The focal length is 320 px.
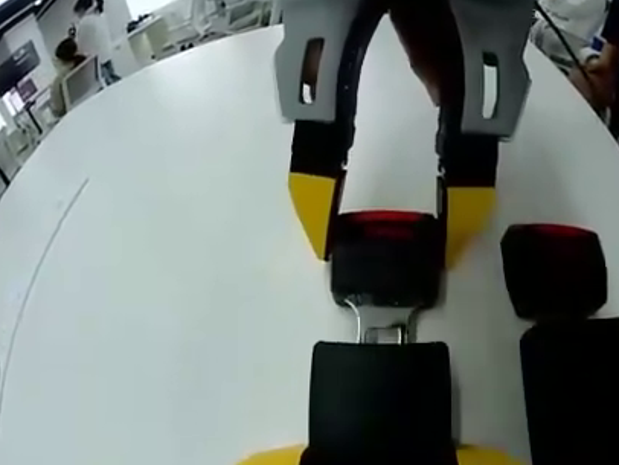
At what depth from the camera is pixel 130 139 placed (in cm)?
35.7

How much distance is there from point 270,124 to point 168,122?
155 millimetres

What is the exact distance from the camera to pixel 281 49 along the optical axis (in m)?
0.12

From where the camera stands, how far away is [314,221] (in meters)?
0.15

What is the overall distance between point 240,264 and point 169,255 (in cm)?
5.9

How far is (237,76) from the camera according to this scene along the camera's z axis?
38.4 centimetres

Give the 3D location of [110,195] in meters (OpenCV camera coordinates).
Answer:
(-0.204, -0.046, 0.284)

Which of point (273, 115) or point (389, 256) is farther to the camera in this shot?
point (273, 115)

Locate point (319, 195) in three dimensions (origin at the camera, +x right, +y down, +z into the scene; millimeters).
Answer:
(4, -16, 142)

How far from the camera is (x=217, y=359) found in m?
0.15

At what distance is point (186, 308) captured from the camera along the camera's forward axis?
0.18 meters

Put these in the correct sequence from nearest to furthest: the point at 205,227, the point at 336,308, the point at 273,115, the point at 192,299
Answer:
the point at 336,308 < the point at 192,299 < the point at 205,227 < the point at 273,115

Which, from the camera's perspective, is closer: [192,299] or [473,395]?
[473,395]

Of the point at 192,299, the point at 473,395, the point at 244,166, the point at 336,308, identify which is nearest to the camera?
the point at 473,395

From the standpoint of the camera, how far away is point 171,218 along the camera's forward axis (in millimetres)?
231

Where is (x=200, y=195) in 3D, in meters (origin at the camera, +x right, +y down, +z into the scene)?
(-0.084, -0.030, 0.237)

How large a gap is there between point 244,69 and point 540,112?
0.36 meters

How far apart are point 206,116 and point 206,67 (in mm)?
200

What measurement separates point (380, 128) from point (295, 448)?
0.23 m

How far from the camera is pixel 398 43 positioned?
37.2cm

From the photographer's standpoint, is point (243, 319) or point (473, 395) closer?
point (473, 395)

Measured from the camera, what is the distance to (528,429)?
3.80 inches

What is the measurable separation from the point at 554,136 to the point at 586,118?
79 mm
